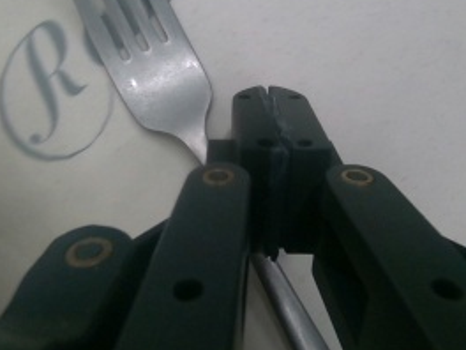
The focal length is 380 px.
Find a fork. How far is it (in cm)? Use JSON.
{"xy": [142, 46], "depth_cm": 10.8}
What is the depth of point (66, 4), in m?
0.105
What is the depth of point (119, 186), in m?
0.104
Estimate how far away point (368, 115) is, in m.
0.117
